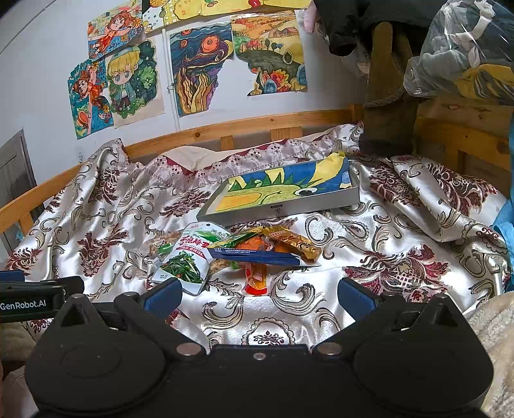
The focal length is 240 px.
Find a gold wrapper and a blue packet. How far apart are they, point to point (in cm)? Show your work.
Gold wrapper: pixel (294, 243), depth ~ 38.1 cm
Blue packet: pixel (257, 256), depth ~ 34.1 cm
Difference in the image plane ~ 6.0 cm
Depth difference = 38.1 - 34.1 = 4.0 cm
Total distance = sqrt(difference in the image plane**2 + depth difference**2) = sqrt(6.0**2 + 4.0**2) = 7.2 cm
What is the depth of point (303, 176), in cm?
66.2
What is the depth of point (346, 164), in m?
0.570
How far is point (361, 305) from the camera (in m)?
0.099
